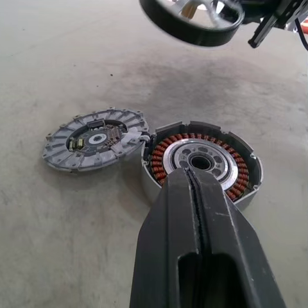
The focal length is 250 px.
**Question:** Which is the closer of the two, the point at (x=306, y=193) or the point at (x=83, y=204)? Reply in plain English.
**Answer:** Pretty sure it's the point at (x=83, y=204).

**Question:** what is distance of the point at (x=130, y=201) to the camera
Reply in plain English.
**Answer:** The camera is 18.6 cm from the point at (x=130, y=201).

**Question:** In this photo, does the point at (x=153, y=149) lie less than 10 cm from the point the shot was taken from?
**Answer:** No

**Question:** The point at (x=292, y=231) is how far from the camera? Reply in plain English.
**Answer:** Roughly 18.0 cm from the viewpoint.

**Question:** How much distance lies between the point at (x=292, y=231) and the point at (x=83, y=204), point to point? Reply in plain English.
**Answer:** 15.2 cm

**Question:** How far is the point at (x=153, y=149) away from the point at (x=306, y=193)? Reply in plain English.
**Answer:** Straight line: 13.4 cm.

